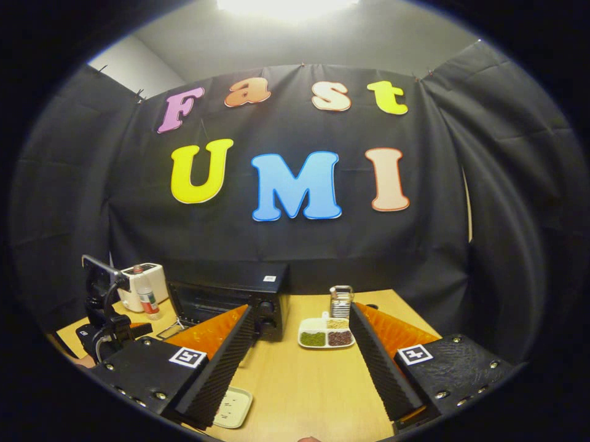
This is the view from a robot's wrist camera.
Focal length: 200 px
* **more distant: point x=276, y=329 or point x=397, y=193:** Point x=397, y=193.
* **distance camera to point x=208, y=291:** 43.6 centimetres.
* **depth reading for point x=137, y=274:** 46.9 centimetres.
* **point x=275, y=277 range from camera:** 51.7 centimetres.
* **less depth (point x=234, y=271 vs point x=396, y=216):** Point x=234, y=271.
